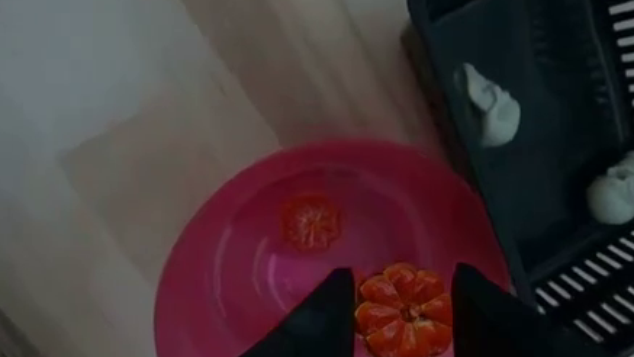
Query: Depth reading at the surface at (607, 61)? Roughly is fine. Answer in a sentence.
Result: The distance between the lens and the surface at (607, 61) is 20 centimeters.
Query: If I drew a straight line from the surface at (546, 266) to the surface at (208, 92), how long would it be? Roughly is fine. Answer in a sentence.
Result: The segment joining the surface at (546, 266) and the surface at (208, 92) has a length of 17 centimeters.
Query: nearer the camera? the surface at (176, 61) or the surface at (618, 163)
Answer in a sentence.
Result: Depth-wise, of the surface at (176, 61) and the surface at (618, 163), the nearer is the surface at (176, 61).
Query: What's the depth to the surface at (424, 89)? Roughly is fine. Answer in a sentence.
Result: The surface at (424, 89) has a depth from the camera of 19 centimeters.
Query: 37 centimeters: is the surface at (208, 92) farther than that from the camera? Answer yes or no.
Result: No
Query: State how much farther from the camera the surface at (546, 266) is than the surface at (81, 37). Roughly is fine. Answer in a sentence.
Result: In this image, the surface at (546, 266) is behind the surface at (81, 37) by roughly 5 centimeters.
